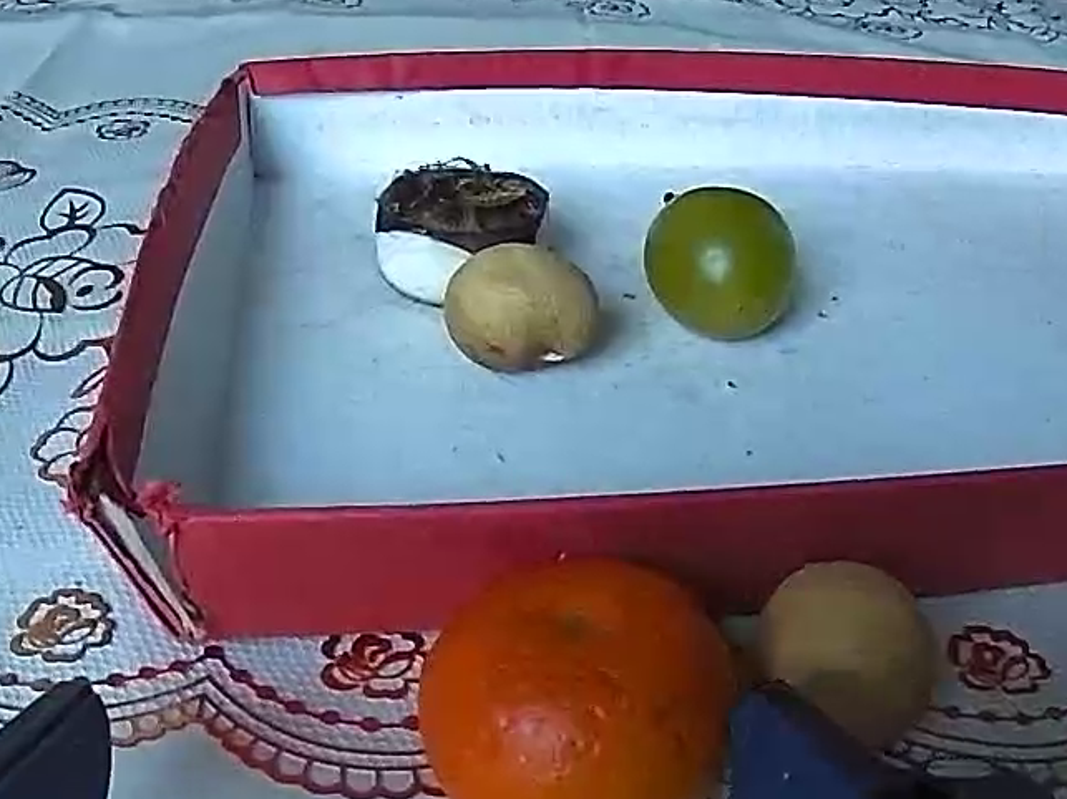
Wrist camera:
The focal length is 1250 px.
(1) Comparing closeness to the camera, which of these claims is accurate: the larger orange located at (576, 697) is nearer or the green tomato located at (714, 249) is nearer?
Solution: the larger orange is nearer
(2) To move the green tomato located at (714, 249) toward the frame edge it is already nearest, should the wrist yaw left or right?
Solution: left
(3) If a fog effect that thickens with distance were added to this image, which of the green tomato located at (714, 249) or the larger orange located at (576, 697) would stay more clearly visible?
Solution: the larger orange
